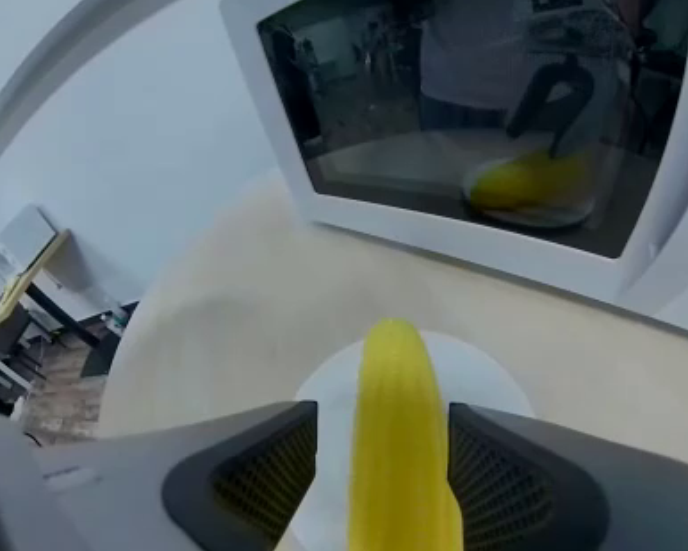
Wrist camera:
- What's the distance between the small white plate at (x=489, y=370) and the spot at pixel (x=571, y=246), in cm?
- Around 9.9 cm.
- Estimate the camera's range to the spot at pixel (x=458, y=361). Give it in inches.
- Around 6.1 in.
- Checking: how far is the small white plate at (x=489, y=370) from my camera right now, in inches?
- Around 5.7 in.
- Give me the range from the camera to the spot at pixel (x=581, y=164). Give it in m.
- Around 0.107 m.
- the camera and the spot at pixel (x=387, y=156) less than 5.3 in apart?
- No.
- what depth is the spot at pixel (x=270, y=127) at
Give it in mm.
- Around 249 mm.
